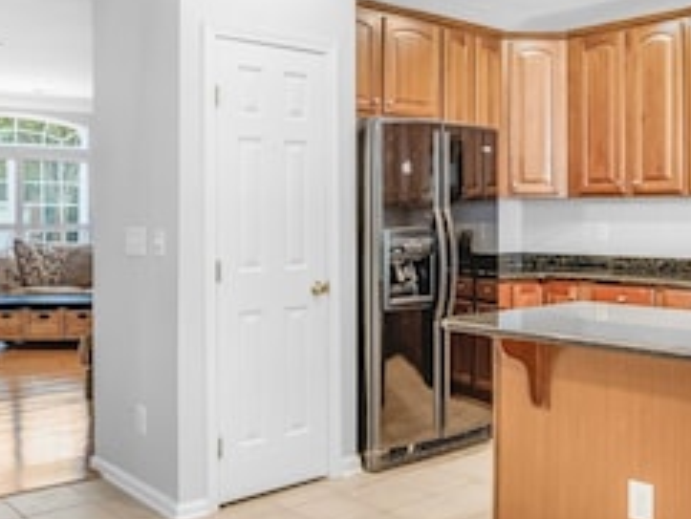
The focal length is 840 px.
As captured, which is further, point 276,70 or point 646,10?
point 646,10

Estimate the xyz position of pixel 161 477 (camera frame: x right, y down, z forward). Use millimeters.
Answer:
(-788, 939, 3723)

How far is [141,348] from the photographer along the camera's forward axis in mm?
3880

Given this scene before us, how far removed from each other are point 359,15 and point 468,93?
1.02 metres

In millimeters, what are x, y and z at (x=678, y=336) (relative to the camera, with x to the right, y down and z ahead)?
(1026, 234, 2550)

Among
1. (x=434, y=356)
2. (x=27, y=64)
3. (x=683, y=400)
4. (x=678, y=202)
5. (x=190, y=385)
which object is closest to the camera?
(x=683, y=400)

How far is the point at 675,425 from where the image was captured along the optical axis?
2.61 m

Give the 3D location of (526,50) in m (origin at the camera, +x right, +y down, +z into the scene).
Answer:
(1.20, -1.39, 5.44)

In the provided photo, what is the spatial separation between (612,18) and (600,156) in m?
0.94

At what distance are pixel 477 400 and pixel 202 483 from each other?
1639mm

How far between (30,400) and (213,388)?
9.08 ft

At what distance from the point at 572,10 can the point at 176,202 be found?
337cm

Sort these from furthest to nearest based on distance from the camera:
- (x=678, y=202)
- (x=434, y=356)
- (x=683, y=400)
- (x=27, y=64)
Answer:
(x=27, y=64) > (x=678, y=202) > (x=434, y=356) > (x=683, y=400)

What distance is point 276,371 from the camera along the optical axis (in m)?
3.89

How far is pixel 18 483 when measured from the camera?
13.5ft

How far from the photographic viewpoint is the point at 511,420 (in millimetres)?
3098

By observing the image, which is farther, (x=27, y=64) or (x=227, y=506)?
(x=27, y=64)

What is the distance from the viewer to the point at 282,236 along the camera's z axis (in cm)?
388

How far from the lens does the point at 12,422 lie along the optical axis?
527 cm

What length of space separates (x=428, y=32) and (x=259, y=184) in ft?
5.69

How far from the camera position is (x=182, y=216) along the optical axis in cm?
356

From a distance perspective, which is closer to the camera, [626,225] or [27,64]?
[626,225]

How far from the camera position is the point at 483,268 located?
4.62m
